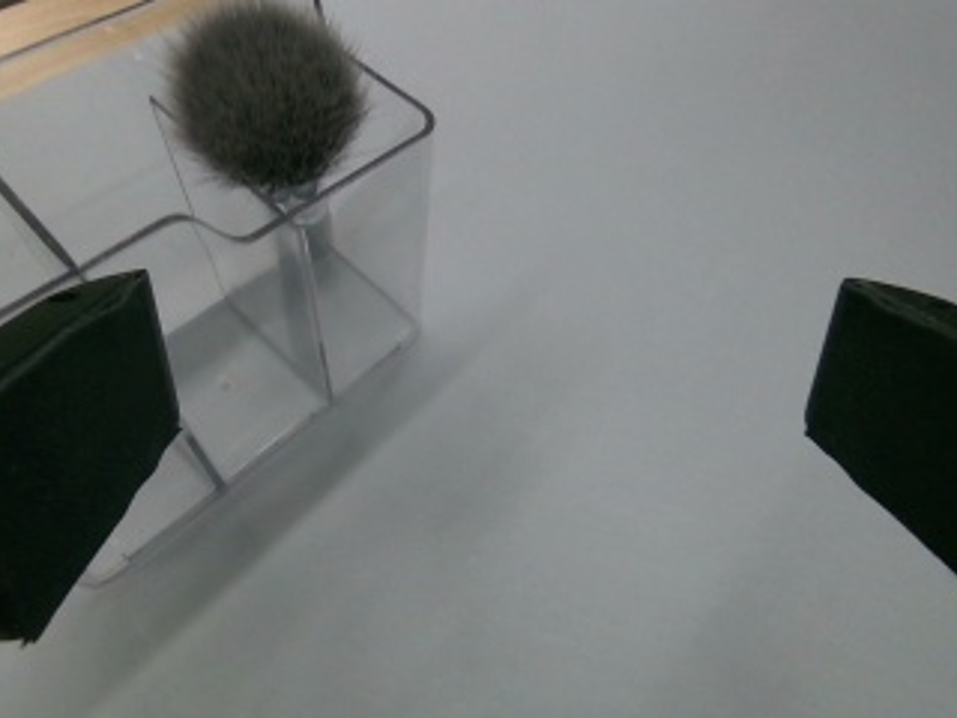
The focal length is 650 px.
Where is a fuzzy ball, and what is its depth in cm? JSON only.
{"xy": [267, 91], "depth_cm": 8.9}
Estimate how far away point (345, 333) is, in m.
0.181
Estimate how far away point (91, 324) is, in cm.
7.2
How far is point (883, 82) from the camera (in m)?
0.318
